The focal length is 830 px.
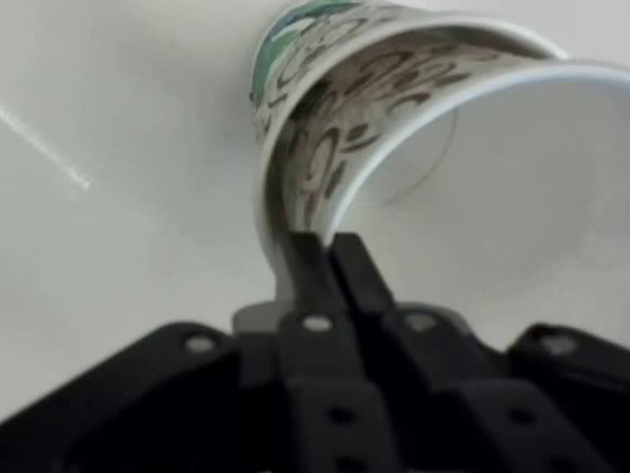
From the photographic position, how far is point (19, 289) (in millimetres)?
341

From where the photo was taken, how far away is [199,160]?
0.325m

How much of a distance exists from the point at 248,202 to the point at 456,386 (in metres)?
0.230

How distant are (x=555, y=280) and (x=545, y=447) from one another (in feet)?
0.456

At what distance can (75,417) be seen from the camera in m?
0.100

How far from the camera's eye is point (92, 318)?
35.0cm

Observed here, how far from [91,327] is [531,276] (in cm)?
19.3

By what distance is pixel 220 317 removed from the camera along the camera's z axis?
13.95 inches

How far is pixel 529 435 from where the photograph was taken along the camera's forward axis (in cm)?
10.1

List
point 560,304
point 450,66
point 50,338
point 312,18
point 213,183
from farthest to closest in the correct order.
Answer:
point 50,338 → point 213,183 → point 312,18 → point 560,304 → point 450,66

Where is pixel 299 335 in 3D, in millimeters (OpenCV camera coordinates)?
(-3, 15, 126)

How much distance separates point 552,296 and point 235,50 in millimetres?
146

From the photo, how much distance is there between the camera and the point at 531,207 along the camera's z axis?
0.800ft

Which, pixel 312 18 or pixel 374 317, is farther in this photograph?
pixel 312 18

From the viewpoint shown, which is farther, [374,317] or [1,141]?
[1,141]

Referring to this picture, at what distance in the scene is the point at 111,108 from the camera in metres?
0.313

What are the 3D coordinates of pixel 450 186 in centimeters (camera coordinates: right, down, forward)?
(4.3, -1.6, 28.2)

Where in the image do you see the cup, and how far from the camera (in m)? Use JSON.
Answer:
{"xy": [546, 202], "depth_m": 0.239}
